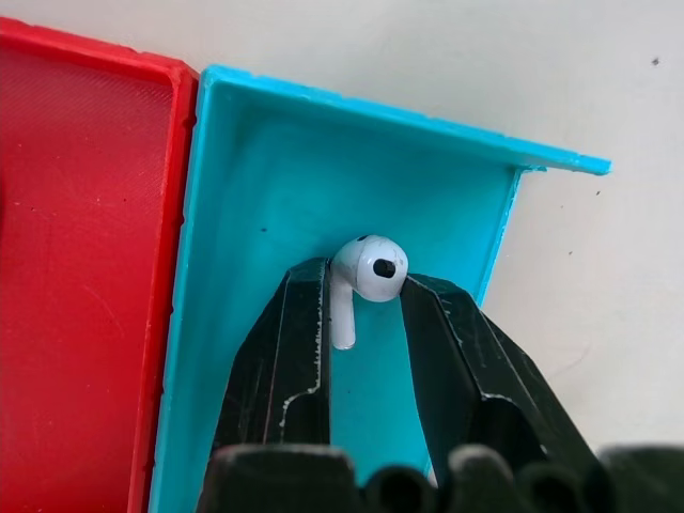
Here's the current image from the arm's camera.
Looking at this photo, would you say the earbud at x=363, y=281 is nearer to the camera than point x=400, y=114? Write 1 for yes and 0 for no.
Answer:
0
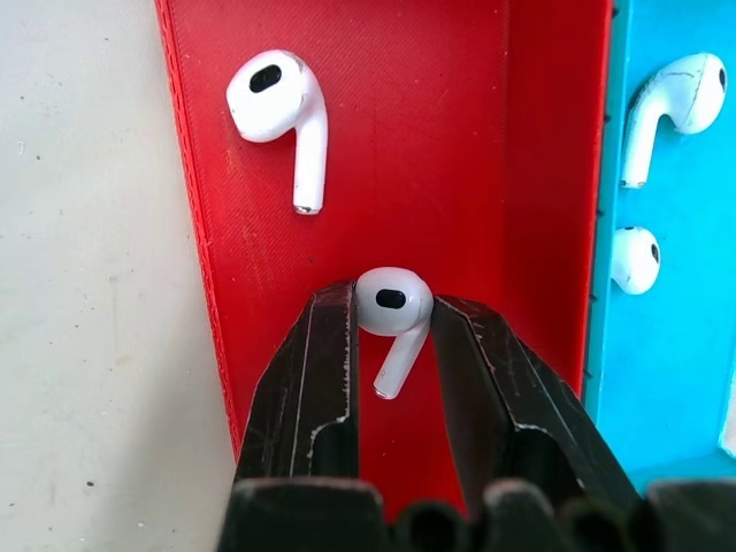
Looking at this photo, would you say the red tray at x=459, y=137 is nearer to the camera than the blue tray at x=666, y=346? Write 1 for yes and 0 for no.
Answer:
1
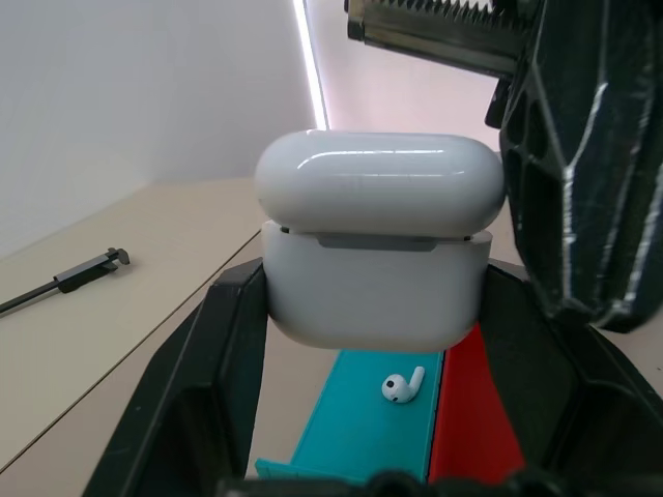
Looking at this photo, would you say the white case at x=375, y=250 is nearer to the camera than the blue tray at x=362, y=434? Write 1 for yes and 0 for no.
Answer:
1
